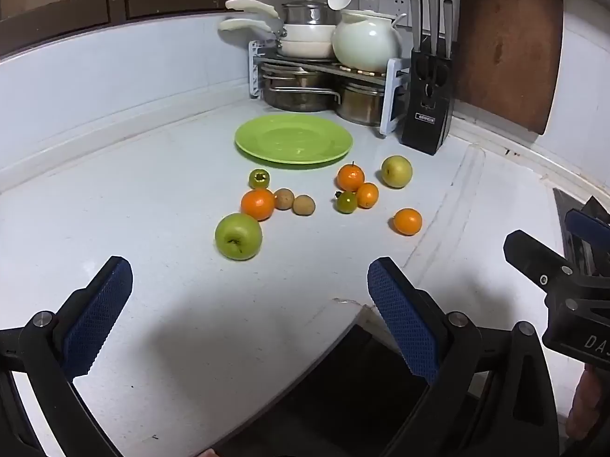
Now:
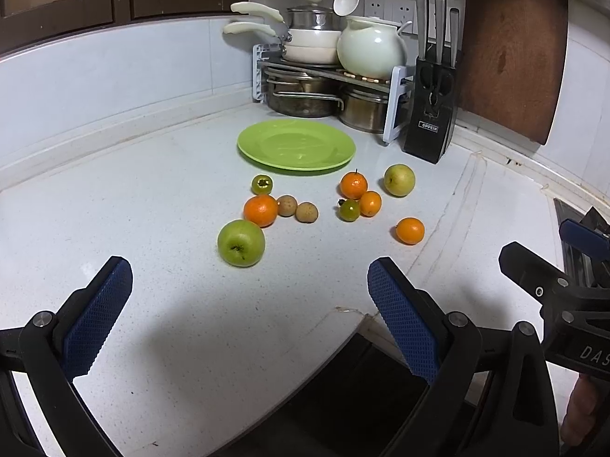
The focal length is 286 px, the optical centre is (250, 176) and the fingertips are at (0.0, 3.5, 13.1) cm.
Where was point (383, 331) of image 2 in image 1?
[382, 324]
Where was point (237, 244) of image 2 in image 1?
[234, 238]
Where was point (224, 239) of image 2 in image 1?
[221, 232]
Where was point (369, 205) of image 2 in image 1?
[366, 197]
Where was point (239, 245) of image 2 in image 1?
[236, 239]
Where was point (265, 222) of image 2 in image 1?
[263, 215]
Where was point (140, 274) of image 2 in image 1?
[138, 270]
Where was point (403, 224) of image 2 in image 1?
[400, 215]
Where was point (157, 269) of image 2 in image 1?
[155, 264]
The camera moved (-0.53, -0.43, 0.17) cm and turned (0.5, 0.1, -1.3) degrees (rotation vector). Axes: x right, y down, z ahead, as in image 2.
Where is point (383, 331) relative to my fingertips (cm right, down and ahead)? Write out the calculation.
Same point in image 1: (382, 324)
Lens distortion: too large to triangulate
Depth ≈ 21.8 cm
Right of the camera ≈ 12.5 cm
Down from the camera ≈ 14.5 cm
From the fingertips = (right, down, depth) - fingertips = (12.5, 14.5, 21.8) - (0.0, 3.5, 13.1) = (12.5, 11.0, 8.7) cm
Is that point where the fingertips would close? no
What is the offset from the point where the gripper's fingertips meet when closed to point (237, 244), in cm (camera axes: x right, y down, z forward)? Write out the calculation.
Same point in image 1: (234, 238)
Lens distortion: small
Without the rotation = (234, 238) rotated by (-0.5, -0.1, 1.3) degrees = (232, 240)
Shift in x = 232 - 237 = -5 px, too small to triangulate
Depth ≈ 27.5 cm
Right of the camera ≈ -1.3 cm
Down from the camera ≈ 6.7 cm
From the fingertips = (right, down, depth) - fingertips = (-1.3, 6.7, 27.5) - (0.0, 3.5, 13.1) = (-1.3, 3.2, 14.4) cm
Is that point where the fingertips would close? no
